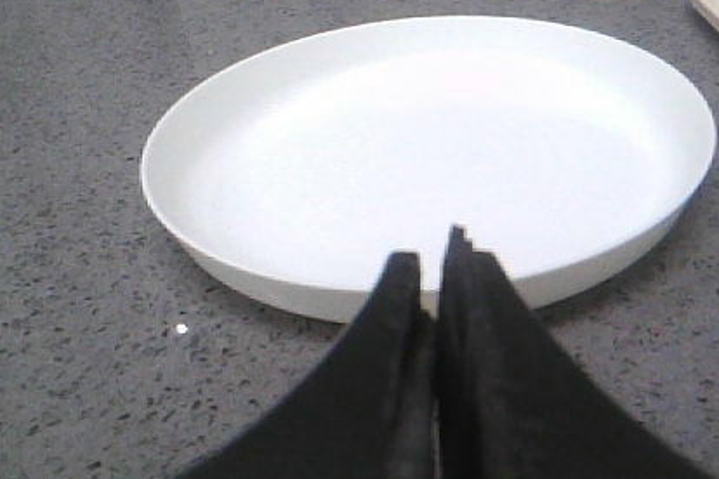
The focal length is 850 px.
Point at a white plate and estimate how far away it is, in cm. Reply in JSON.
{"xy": [429, 158], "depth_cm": 30.0}
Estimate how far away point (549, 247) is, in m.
0.248
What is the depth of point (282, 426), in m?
0.074
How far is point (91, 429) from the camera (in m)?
0.197
